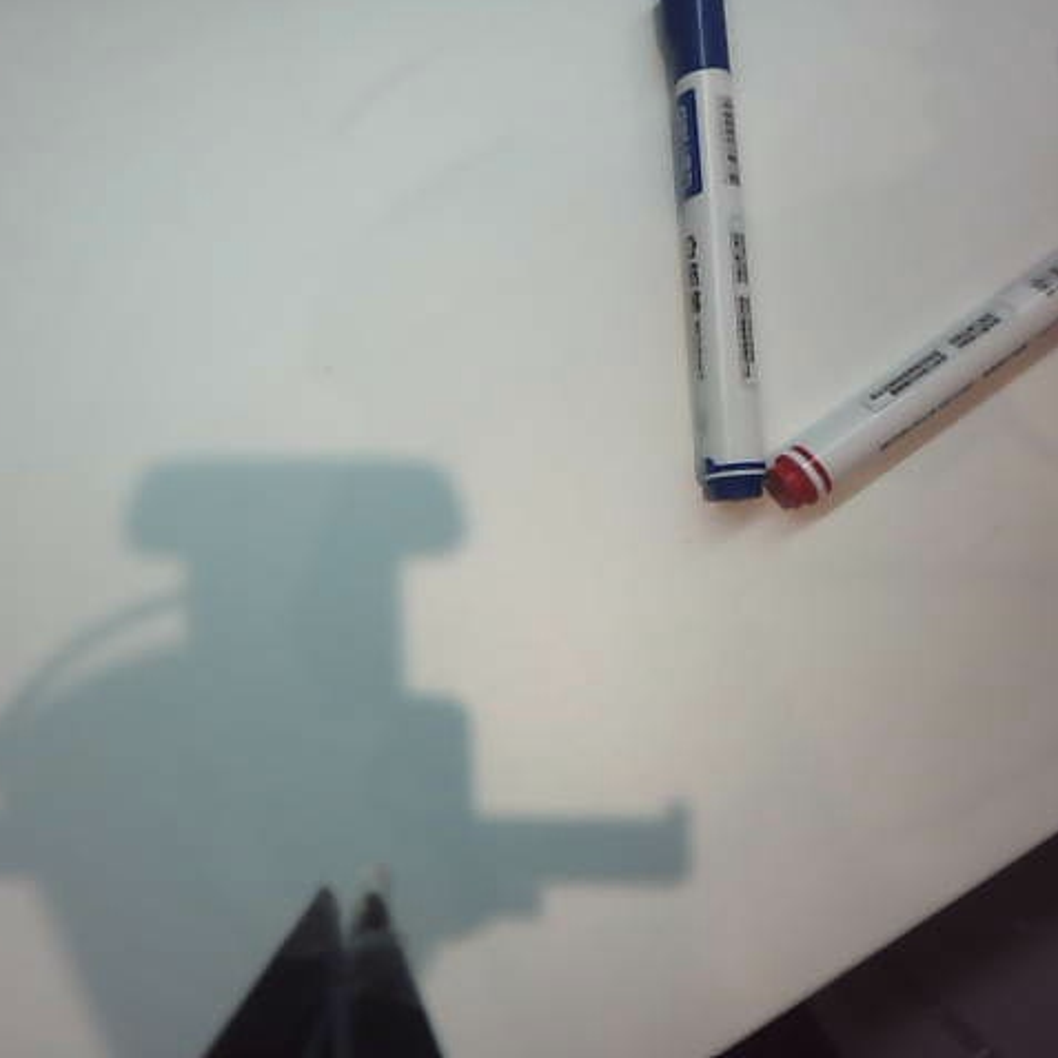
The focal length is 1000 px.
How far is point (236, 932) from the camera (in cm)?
26.8
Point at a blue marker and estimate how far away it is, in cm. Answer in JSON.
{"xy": [728, 364], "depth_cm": 26.2}
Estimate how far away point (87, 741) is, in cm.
27.3
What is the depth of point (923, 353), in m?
0.262
